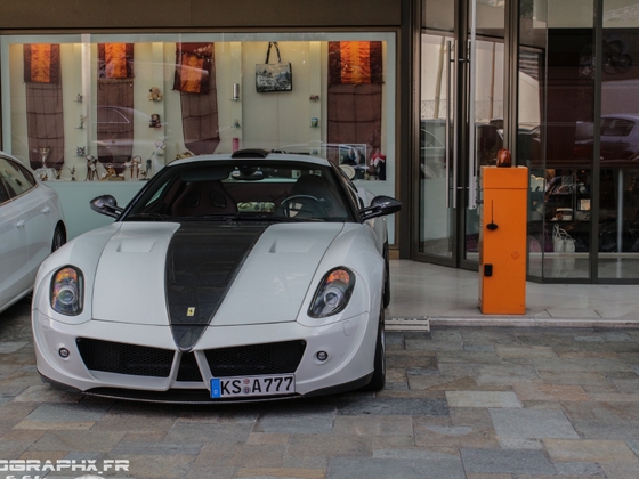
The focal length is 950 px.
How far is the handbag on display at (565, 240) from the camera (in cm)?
928.9
